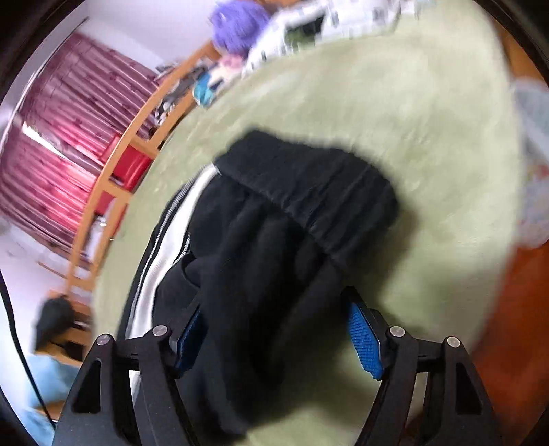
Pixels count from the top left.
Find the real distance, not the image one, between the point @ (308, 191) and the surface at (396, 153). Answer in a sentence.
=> The Euclidean distance from the point @ (308, 191) to the surface at (396, 153) measures 10 cm.
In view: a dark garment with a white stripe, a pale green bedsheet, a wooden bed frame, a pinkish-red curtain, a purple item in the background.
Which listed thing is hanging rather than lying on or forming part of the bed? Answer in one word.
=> Curtain
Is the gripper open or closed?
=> It is open.
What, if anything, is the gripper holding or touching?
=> It appears to be touching dark fabric with its left finger.
